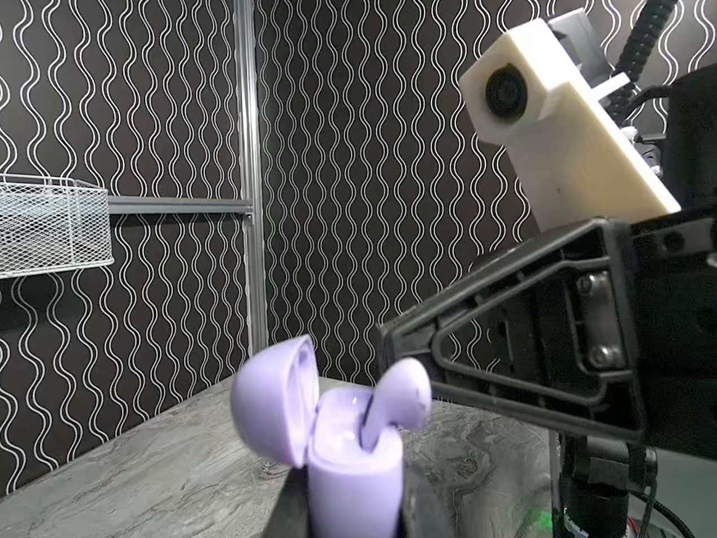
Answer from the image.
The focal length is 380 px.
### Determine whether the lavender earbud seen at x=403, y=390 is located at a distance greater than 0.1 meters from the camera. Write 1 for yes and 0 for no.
0

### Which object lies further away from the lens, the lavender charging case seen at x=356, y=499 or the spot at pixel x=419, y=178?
Depth comparison of the lavender charging case seen at x=356, y=499 and the spot at pixel x=419, y=178: the farther is the spot at pixel x=419, y=178.

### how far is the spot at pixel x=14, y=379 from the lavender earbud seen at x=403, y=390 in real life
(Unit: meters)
The 3D distance between the lavender earbud seen at x=403, y=390 and the spot at pixel x=14, y=379 comes to 0.748 meters.

